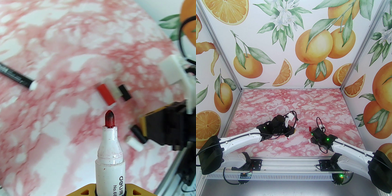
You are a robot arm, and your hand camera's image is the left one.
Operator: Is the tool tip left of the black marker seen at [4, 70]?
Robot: no
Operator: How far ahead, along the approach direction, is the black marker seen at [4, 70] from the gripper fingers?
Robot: approximately 0.140m
